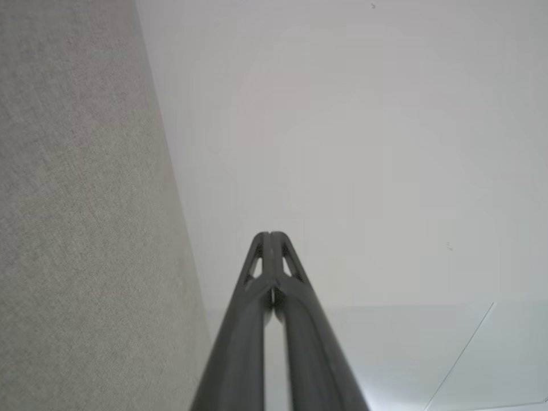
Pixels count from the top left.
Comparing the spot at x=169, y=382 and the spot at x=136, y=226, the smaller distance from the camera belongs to the spot at x=136, y=226.
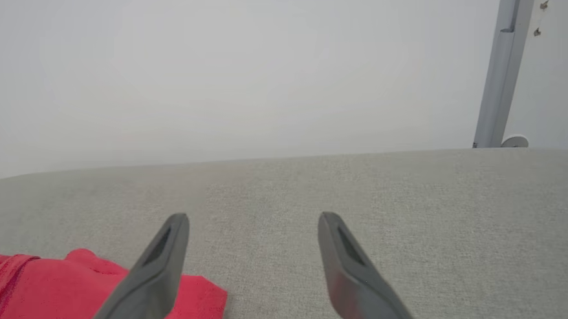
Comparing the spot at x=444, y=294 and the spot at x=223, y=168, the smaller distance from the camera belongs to the spot at x=444, y=294.
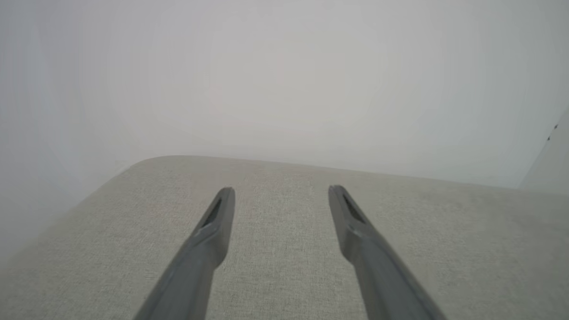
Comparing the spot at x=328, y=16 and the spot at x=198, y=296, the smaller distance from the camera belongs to the spot at x=198, y=296.
